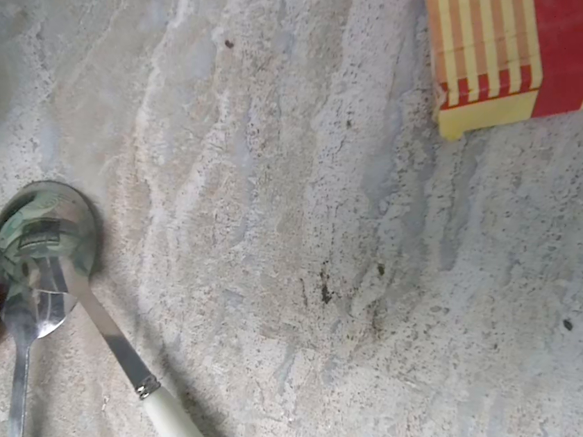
**Question:** What's the depth of point <391, 386> in this frame?
**Answer:** Roughly 0.151 m.

**Question:** Point <463, 30> and point <45, 46>: which one is nearer to the camera?
**Answer:** Point <463, 30>.

**Question:** What's the range from the camera to point <568, 103>?
**Answer:** Roughly 0.138 m.

**Question:** Give me the range from the camera to point <250, 304>.
**Answer:** Roughly 0.164 m.

**Question:** Estimate the distance between the camera and point <475, 121>.
**Answer:** Roughly 0.145 m.

